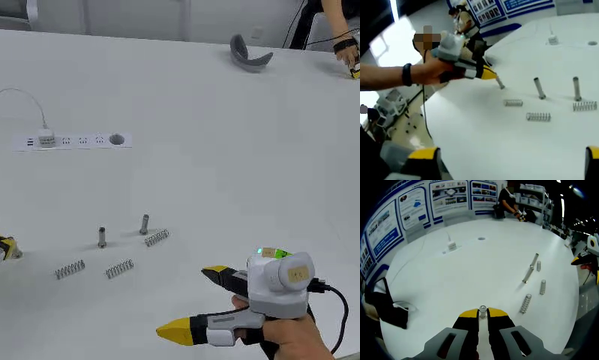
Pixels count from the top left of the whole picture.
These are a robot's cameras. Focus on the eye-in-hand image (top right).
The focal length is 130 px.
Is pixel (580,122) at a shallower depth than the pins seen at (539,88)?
yes

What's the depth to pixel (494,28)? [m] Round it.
About 3.24 m.

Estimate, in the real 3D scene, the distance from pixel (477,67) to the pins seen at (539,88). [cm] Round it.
It comes to 18 cm.

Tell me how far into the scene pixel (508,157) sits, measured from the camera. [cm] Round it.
Pixel (508,157) sits about 23 cm away.

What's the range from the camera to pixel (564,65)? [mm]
Approximately 335 mm.

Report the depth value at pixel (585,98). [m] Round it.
About 0.21 m.

